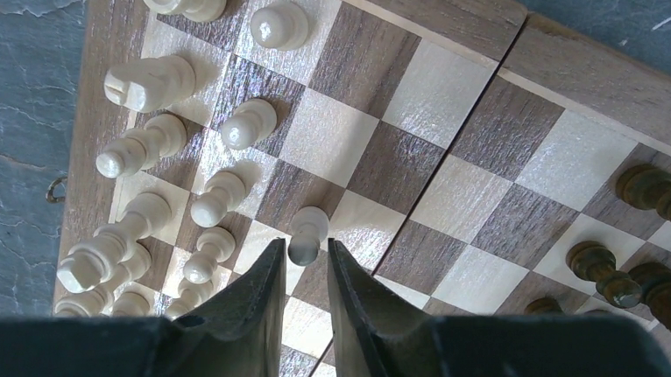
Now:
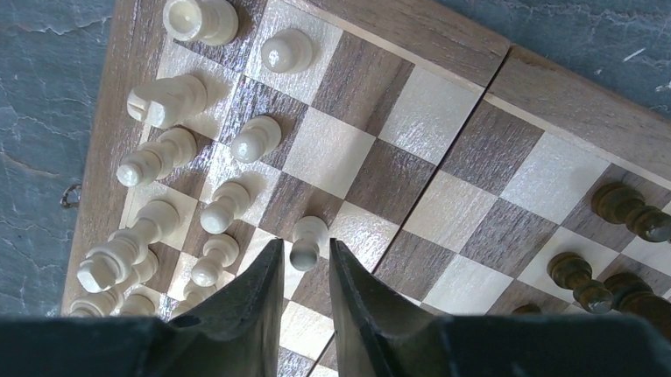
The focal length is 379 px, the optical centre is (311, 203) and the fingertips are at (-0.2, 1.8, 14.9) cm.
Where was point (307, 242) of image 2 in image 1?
[306, 235]
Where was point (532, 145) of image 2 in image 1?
[550, 125]
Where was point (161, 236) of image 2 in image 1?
[152, 231]
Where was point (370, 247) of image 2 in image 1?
[375, 239]
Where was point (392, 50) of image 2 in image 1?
[395, 22]
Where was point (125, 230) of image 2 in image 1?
[112, 225]
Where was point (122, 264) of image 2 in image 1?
[106, 262]
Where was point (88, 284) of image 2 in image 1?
[70, 284]
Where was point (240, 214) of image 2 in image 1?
[235, 206]
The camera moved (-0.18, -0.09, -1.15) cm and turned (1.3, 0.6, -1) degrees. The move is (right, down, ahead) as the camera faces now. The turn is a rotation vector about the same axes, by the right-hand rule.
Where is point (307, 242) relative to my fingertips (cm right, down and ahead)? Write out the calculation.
In image 1: (306, 235)
Lens distortion: small
With the camera's turn undone = (306, 235) rotated by (-1.3, -0.6, 1) degrees = (301, 244)
Parallax in x = 301 − 307 = -6 px, too small to triangulate
Depth by eye ≈ 15.1 cm
Right of the camera = (x − centre x) × depth / focal length = (307 − 311) × 15.1 / 379 = -0.2 cm
Down from the camera = (y − centre y) × depth / focal length = (242 − 203) × 15.1 / 379 = 1.6 cm
Offset = (right, down, depth) − fingertips = (-0.2, 1.6, 15.1) − (-0.2, 1.8, 14.9) = (0.0, -0.2, 0.2) cm
Is that point where the fingertips would close? yes
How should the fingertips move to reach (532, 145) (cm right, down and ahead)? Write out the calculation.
In image 1: (550, 125)
Lens distortion: small
With the camera's turn undone = (550, 125) rotated by (-1.3, -0.6, 1) degrees = (545, 138)
Parallax in x = 545 − 532 = 13 px
Pixels from centre = 545 − 311 = 234 px
Depth = (focal length × move right − pixels from centre × move ahead) / parallax = (379 × (-0.18) − 234 × (-1.15)) / 13 = (-68.22 − (-269.1)) / 13 = 200.88 / 13 = 15.5 cm
Right of the camera = (x − centre x) × depth / focal length = (532 − 311) × 15.5 / 379 = 9.0 cm
Down from the camera = (y − centre y) × depth / focal length = (145 − 203) × 15.5 / 379 = -2.4 cm
Offset = (right, down, depth) − fingertips = (9.0, -2.4, 15.5) − (-0.2, 1.8, 14.9) = (9.2, -4.2, 0.6) cm
Is that point where the fingertips would close? no
